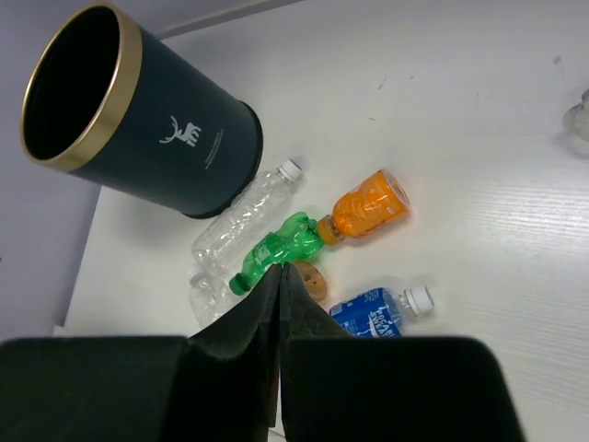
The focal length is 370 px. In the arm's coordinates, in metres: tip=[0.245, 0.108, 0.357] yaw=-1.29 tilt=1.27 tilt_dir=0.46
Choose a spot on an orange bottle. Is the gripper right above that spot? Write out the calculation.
Orange bottle: pixel (377, 203)
Where the gripper would land: (440, 322)
Error right in the image: about -0.038 m
Error up in the image: about 0.134 m
Image right, in the arm's axes = (cos(yaw), sin(yaw)) = (cos(-1.29), sin(-1.29)) = (0.277, -0.961)
Image up, in the arm's axes = (-sin(yaw), cos(yaw)) = (0.961, 0.277)
Move = error right * image right + error up * image up = -0.038 * (0.277, -0.961) + 0.134 * (0.961, 0.277) = (0.118, 0.074) m
Target = tip + move = (0.245, 0.108) + (0.118, 0.074) = (0.363, 0.182) m
Length of the move = sqrt(0.118^2 + 0.074^2) = 0.139 m
Lined up (within 0.02 m)? 0.139 >= 0.02, so no
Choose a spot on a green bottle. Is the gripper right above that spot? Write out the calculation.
Green bottle: pixel (295, 241)
Where the gripper would land: (440, 322)
Error right in the image: about -0.155 m
Error up in the image: about 0.107 m
Image right, in the arm's axes = (cos(yaw), sin(yaw)) = (cos(-1.29), sin(-1.29)) = (0.277, -0.961)
Image up, in the arm's axes = (-sin(yaw), cos(yaw)) = (0.961, 0.277)
Move = error right * image right + error up * image up = -0.155 * (0.277, -0.961) + 0.107 * (0.961, 0.277) = (0.060, 0.179) m
Target = tip + move = (0.245, 0.108) + (0.060, 0.179) = (0.305, 0.287) m
Length of the move = sqrt(0.060^2 + 0.179^2) = 0.189 m
Lined up (within 0.02 m)? 0.189 >= 0.02, so no
